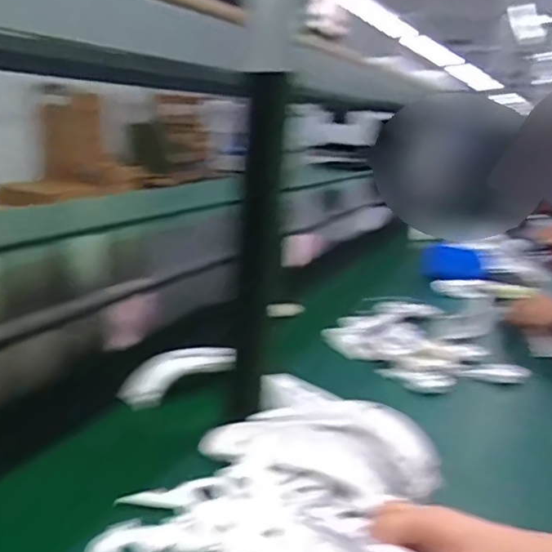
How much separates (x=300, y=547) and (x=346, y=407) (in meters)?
0.171

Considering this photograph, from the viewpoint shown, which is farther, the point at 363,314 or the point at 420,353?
the point at 363,314

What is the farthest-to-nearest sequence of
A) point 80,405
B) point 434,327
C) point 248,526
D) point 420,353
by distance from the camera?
point 80,405 > point 434,327 > point 420,353 > point 248,526

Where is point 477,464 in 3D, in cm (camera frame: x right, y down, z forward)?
(29.4, 27.5, 83.9)

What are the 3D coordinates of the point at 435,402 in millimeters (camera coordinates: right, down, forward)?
(234, 185, 844)

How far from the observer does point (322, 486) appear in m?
0.555

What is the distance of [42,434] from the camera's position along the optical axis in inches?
61.96

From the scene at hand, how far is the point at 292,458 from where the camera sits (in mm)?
603

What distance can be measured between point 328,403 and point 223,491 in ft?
0.523

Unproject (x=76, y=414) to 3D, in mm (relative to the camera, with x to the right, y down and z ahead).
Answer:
(-569, 395, 1650)

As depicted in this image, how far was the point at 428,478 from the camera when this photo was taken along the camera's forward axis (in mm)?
563

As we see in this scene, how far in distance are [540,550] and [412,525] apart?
82 mm

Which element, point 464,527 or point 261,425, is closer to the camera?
point 464,527

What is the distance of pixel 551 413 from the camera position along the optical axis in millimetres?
857

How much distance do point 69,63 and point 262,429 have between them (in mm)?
1792

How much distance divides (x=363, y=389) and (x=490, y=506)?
244 mm

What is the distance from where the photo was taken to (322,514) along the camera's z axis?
0.525 m

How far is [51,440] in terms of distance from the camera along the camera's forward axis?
1.579 m

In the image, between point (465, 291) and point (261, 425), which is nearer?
point (261, 425)

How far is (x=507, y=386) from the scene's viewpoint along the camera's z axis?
34.40 inches

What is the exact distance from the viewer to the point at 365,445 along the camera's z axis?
574 mm

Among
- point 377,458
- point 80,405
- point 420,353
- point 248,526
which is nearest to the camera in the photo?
point 248,526

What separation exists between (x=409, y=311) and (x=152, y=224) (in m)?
1.521
